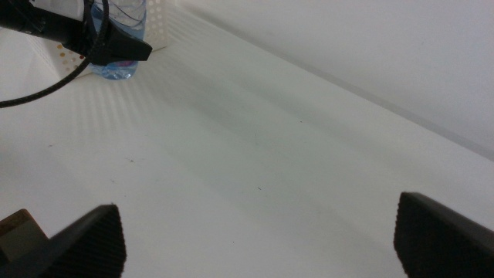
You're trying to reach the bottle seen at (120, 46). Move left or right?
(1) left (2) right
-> (1)
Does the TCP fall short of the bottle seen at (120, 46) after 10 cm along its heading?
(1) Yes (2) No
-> (1)
